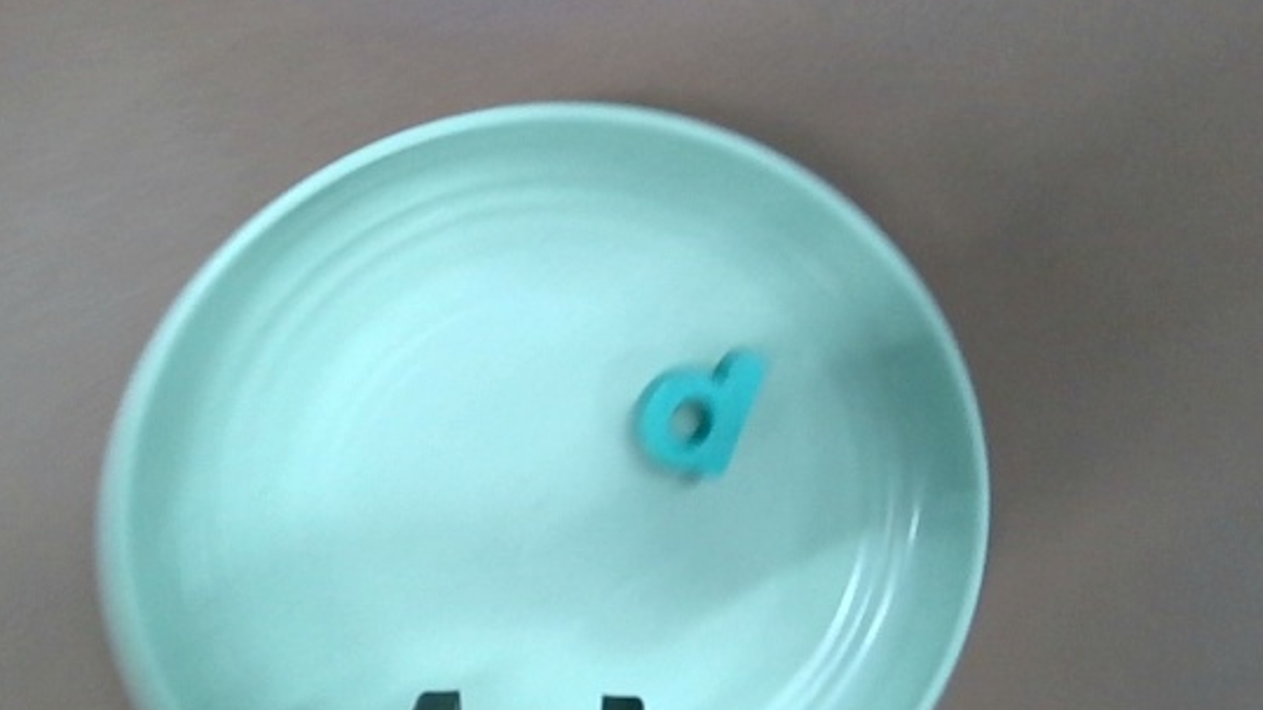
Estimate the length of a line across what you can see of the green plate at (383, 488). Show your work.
Physical size ≈ 19.5 cm
Edge pixels: (107, 467), (985, 476)
Size in pixels = √((985 − 107)² + (476 − 467)²) = 878 px
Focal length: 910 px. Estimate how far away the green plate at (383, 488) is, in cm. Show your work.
Distance = focal length × physical size ÷ size in pixels = 910 × 19.5 ÷ 878 = 20.2 cm
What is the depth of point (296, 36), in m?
0.197
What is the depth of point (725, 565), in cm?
23.2
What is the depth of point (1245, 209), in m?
0.226
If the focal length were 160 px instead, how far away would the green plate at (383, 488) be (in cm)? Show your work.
Distance = focal length × physical size ÷ size in pixels = 160 × 19.5 ÷ 878 = 3.6 cm
